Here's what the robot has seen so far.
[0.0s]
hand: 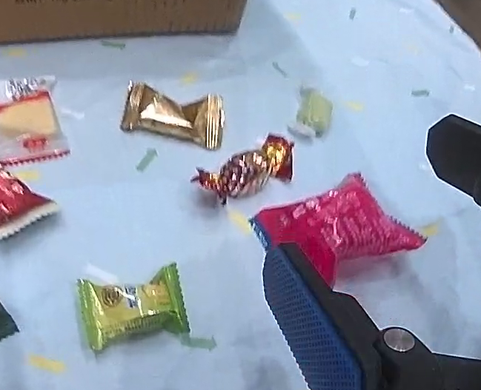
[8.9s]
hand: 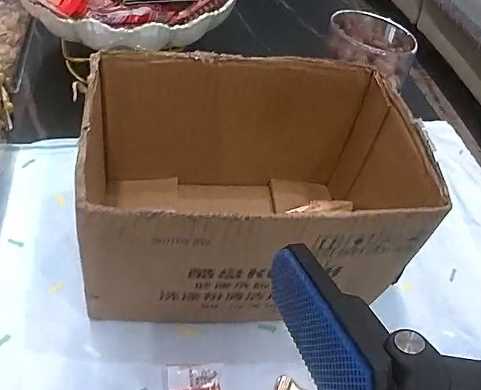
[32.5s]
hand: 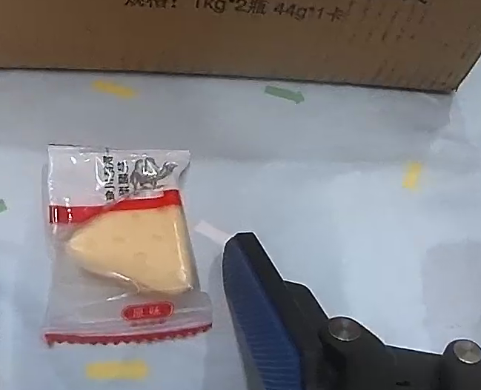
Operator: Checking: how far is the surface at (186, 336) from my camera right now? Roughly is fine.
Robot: 0.12 metres
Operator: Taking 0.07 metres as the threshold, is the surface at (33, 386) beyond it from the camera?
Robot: yes
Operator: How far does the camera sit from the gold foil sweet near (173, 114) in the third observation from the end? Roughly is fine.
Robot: 0.24 metres
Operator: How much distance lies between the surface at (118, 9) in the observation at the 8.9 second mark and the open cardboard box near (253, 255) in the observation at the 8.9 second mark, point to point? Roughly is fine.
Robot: 0.34 metres
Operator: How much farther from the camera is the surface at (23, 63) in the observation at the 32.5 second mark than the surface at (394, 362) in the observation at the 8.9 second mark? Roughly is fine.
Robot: 0.06 metres
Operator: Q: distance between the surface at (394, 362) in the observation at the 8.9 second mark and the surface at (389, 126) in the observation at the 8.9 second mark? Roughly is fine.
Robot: 0.30 metres
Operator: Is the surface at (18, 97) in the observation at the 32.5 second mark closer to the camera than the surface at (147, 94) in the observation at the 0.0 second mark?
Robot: yes
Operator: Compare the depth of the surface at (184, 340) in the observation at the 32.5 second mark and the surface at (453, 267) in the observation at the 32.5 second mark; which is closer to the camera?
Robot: the surface at (184, 340) in the observation at the 32.5 second mark
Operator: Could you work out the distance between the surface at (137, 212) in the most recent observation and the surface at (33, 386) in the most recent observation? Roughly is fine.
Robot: 0.06 metres
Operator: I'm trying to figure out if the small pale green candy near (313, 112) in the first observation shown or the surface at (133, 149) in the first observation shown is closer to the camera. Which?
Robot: the surface at (133, 149) in the first observation shown
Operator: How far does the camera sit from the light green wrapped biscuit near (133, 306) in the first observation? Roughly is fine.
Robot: 0.18 metres
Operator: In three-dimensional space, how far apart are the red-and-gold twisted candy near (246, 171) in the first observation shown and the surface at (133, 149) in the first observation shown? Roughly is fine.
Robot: 0.06 metres
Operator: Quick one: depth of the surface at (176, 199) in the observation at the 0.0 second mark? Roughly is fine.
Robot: 0.23 metres
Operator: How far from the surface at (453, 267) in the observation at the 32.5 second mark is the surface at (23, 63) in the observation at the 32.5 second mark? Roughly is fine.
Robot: 0.17 metres
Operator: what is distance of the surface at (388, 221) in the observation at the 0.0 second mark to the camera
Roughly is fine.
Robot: 0.22 metres
